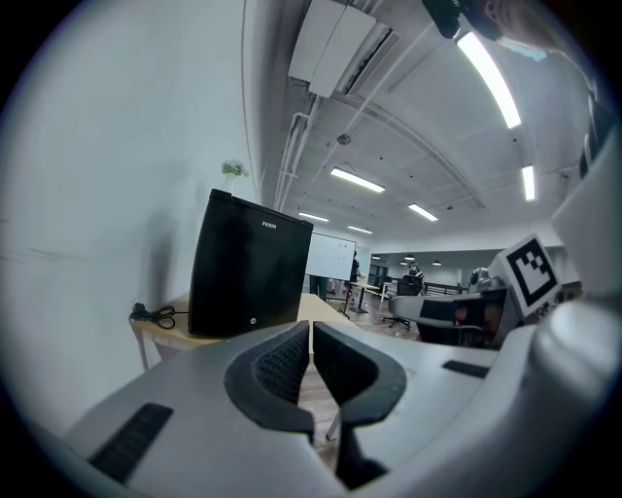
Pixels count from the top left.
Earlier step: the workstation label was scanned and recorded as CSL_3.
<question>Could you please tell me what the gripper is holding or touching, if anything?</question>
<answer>The gripper doesn't appear to be holding anything.</answer>
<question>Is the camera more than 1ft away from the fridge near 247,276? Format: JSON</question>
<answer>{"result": true}</answer>
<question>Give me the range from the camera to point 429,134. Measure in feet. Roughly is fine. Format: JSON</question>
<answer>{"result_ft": 6}</answer>
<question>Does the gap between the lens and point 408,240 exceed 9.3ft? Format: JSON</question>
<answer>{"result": true}</answer>
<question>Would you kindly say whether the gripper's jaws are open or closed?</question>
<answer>Nearly closed, with a narrow gap</answer>
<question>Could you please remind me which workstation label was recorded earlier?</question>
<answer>The workstation label recorded earlier was CSL_3.</answer>
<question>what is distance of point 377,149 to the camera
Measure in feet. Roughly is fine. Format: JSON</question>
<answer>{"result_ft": 9}</answer>
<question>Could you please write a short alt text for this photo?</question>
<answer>A wide-angle gripper view of a black box-shaped appliance on a light wooden table in a bright office-like room.</answer>
